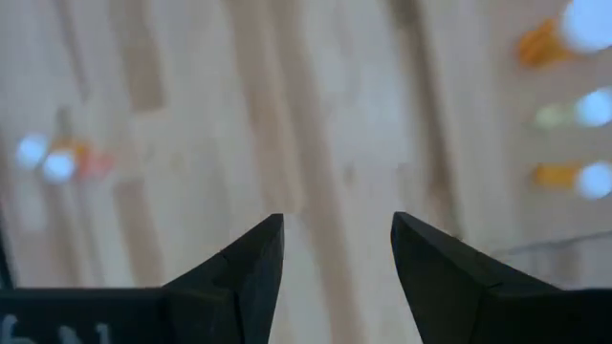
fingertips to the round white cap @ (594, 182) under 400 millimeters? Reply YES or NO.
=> YES
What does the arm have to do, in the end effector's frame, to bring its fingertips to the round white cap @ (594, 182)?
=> right by 207 millimeters / down by 34 millimeters / forward by 124 millimeters
